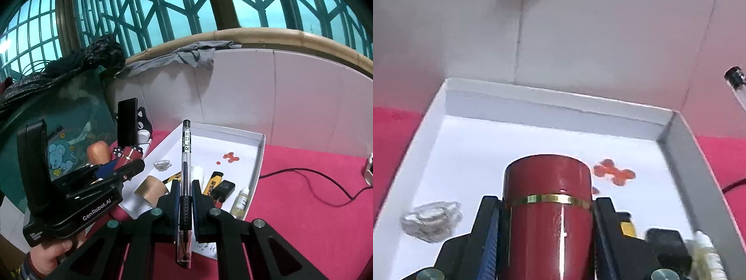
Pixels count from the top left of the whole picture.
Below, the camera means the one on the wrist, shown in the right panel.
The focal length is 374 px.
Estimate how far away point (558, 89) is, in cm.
38.8
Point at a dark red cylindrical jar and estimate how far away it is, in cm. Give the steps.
Position in the image: (547, 228)
Edges: (507, 227), (593, 227)
Size in the image = 593 - 507 = 86 px
True size ≈ 2.4 cm
Depth = focal length × true size / size in the image = 374 × 2.4 / 86 = 10.4 cm
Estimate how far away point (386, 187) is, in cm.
29.2
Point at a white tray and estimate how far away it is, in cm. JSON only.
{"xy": [694, 160], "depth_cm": 33.6}
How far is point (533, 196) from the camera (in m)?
0.10
